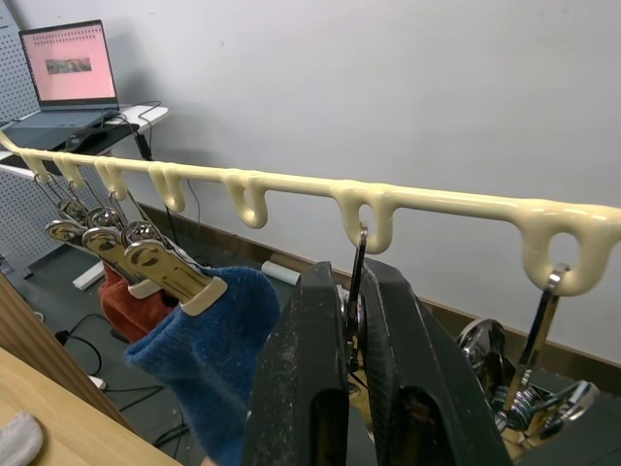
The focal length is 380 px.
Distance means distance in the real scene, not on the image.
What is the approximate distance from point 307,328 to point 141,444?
319mm

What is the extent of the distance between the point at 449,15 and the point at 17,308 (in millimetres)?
805

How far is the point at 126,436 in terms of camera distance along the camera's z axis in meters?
0.32

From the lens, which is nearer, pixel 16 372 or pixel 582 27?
pixel 16 372

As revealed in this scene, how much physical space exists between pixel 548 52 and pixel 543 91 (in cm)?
6.4

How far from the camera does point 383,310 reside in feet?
0.24

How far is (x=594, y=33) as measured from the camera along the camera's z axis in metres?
0.59

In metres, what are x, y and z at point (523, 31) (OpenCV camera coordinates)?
(0.359, -0.338, 0.630)

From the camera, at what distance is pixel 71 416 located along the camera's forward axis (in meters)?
0.34

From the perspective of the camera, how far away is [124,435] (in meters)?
0.32

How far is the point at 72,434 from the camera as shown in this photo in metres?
0.33

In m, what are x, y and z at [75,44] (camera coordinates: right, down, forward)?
(-0.666, -0.532, 1.059)

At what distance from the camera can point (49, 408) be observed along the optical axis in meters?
0.35

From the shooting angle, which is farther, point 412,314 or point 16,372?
point 16,372

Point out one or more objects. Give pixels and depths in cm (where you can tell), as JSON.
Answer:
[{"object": "laptop", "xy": [73, 68], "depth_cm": 108.9}, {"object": "pale-yellow cloud-shaped clip hanger", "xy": [291, 183]}, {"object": "small metal clip", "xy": [357, 256]}]

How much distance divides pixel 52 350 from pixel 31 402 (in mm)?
174

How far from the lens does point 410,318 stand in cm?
7.2

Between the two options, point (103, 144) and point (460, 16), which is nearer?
point (460, 16)
